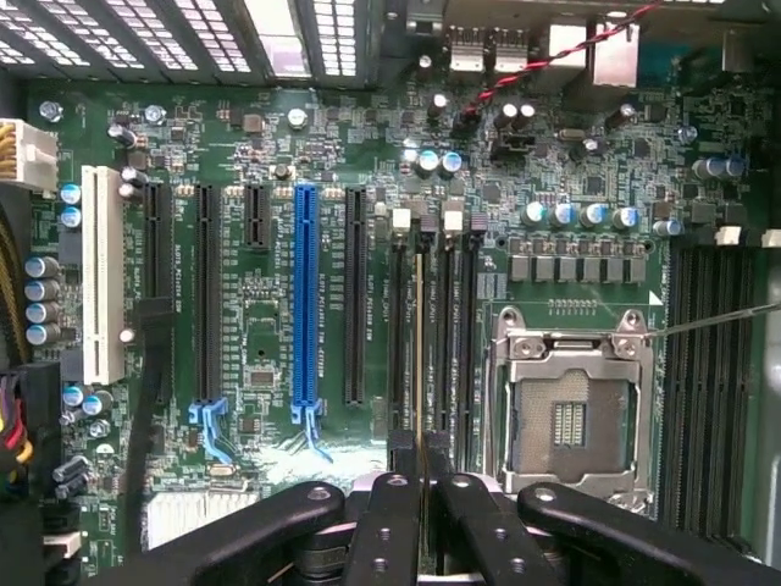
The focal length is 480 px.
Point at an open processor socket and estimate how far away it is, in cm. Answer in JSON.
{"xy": [569, 423], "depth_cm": 21.4}
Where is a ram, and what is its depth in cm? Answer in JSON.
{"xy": [420, 354], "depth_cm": 20.7}
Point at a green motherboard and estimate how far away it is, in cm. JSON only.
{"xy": [267, 305], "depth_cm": 20.5}
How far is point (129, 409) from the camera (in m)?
0.204
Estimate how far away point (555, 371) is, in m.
0.207
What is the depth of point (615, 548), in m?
0.086
